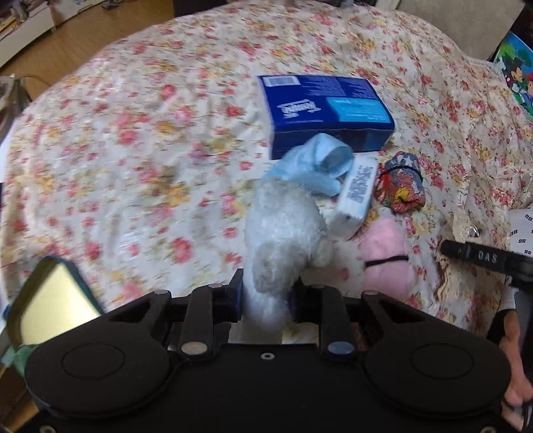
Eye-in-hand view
Suppose a fan blew on the white tissue packet @ x=355, y=197 from the side that faces away from the centre of the picture. Which way would it get pushed, right or left?
Answer:
left
Is there more horizontal room between the white tissue packet @ x=355, y=197 and the right edge of the photo than between it and the left edge?
Answer:
no
